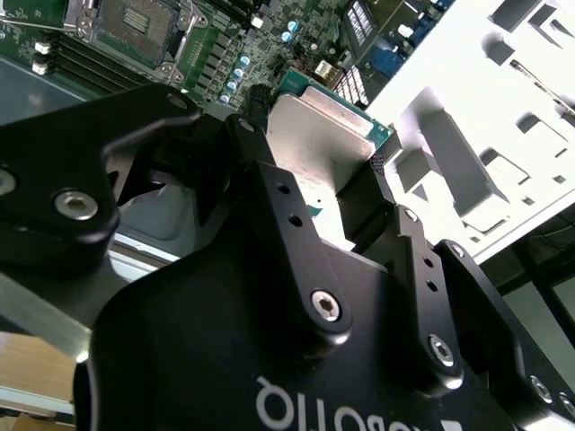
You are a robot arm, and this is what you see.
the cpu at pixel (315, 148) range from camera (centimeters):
14.6
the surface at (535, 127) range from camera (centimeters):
35.7
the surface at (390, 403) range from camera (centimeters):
6.9
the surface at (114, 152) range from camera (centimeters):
8.2
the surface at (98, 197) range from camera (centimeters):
6.8
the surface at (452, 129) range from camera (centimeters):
33.4
